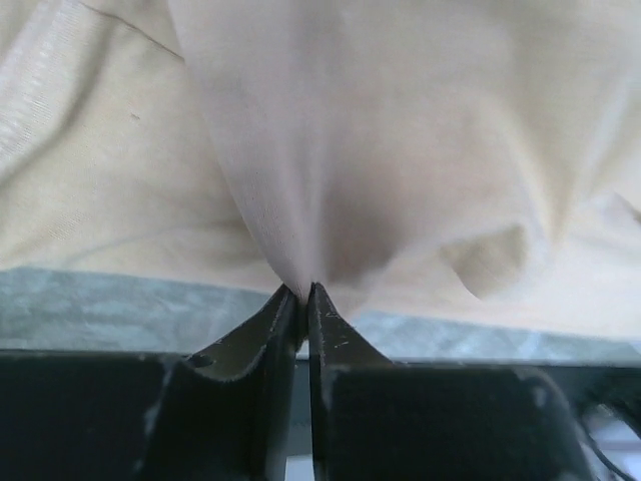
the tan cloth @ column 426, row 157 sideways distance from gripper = Right by 4.7 centimetres
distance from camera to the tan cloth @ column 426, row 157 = 15.0 centimetres
